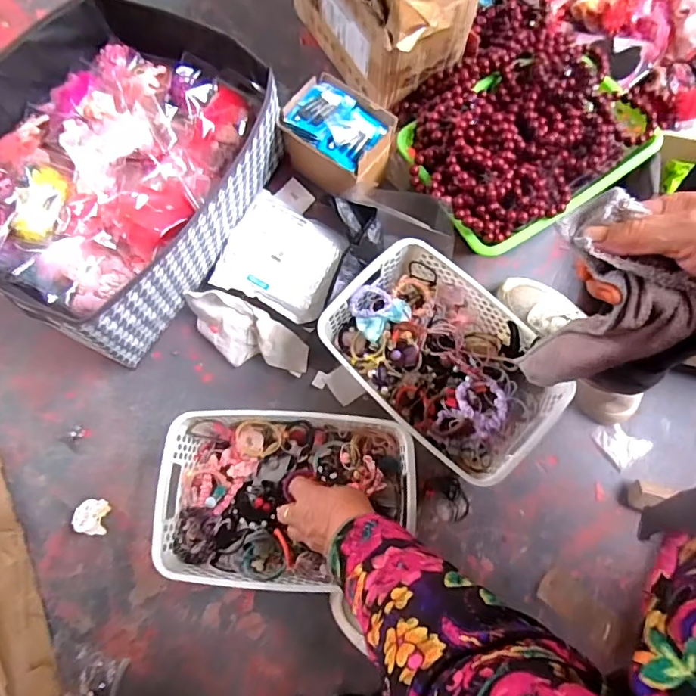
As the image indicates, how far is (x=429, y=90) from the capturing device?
78.2cm

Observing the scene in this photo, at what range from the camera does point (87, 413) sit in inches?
27.90

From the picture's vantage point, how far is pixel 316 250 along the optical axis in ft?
2.423

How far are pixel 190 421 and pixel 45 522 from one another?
0.263m

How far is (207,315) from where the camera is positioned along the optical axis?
2.344 ft

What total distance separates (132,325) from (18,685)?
44.3cm

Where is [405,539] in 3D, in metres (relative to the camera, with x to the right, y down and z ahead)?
(0.048, 0.161, 0.424)

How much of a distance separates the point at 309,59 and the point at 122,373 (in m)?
0.628

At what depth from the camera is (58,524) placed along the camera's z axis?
677mm

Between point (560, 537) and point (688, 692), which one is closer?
point (688, 692)

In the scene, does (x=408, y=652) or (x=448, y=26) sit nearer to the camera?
(x=408, y=652)

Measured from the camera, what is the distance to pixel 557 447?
71.0 cm

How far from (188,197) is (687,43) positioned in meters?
0.763

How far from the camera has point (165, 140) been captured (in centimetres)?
66.8

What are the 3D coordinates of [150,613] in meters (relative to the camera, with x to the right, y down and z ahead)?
(-0.253, 0.339, 0.645)

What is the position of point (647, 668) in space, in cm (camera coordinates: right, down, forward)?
(11.7, 12.5, 19.7)

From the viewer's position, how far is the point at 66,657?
619 mm

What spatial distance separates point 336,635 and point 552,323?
494mm

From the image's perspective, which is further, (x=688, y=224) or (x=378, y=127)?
(x=378, y=127)

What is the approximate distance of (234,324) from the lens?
72.0 cm

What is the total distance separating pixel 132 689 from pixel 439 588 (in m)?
0.500

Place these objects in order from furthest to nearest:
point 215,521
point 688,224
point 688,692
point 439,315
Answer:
point 439,315, point 215,521, point 688,224, point 688,692

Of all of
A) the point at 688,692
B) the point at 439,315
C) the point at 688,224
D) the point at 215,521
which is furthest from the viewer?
the point at 439,315
